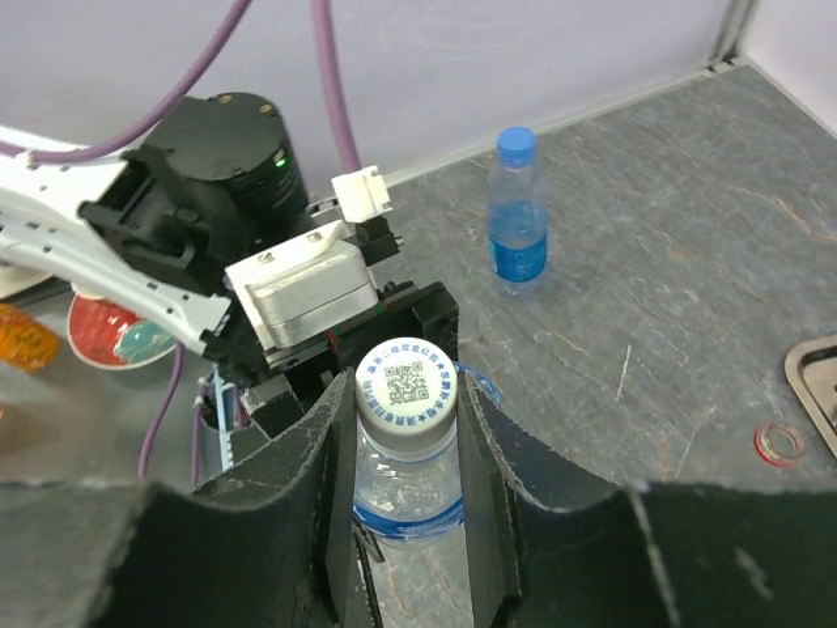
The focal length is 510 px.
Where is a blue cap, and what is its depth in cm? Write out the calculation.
Location: (517, 136)
Edges: (516, 127), (516, 168)
Size in pixels = 168 - 127 = 41 px
Physical size ≈ 3.4 cm
Distance from the camera = focal length * physical size / size in pixels = 510 * 3.4 / 41 = 42.3 cm
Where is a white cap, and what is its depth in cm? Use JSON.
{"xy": [407, 380], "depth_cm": 13.6}
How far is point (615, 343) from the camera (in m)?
0.56
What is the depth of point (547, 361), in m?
0.56
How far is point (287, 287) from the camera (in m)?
0.18
